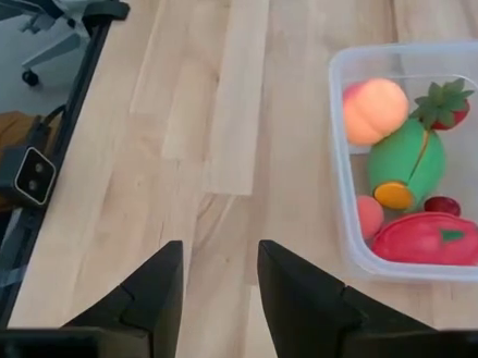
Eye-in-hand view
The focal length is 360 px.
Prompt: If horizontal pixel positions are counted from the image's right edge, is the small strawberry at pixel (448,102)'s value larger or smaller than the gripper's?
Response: smaller

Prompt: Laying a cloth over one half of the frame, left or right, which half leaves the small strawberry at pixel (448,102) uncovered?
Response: left

